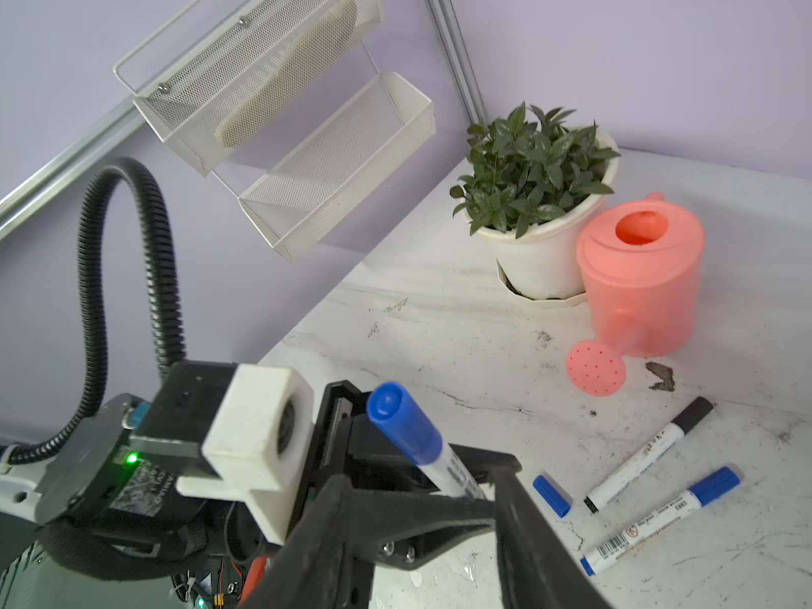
Input: From the viewpoint of someone facing the lens, which side is the potted plant on when compared to the black cap @ (x=695, y=411), right or left?
Output: Right.
Input: Under the convention that brightness falls off with distance from the lens in a depth image, which object shows up more dimly, the blue cap @ (x=398, y=415) or the potted plant?
Output: The potted plant.
Input: If the image were flipped so that left becomes right, which side of the blue cap @ (x=398, y=415) would the potted plant be on, left or right?
Output: Left.
Input: Discarding the one that sits higher in the picture, which of the blue cap @ (x=398, y=415) or the potted plant is kept?
Output: The blue cap.
Input: If you sort the blue cap @ (x=398, y=415) and the black cap @ (x=695, y=411) by negative x ascending, which is at index 0, the black cap @ (x=695, y=411) or the blue cap @ (x=398, y=415)?
Output: The black cap.
Input: For a time-of-flight sensor at the lens, would the blue cap @ (x=398, y=415) or the black cap @ (x=695, y=411) return its echo earlier? Answer the blue cap @ (x=398, y=415) or the black cap @ (x=695, y=411).
Output: The blue cap.
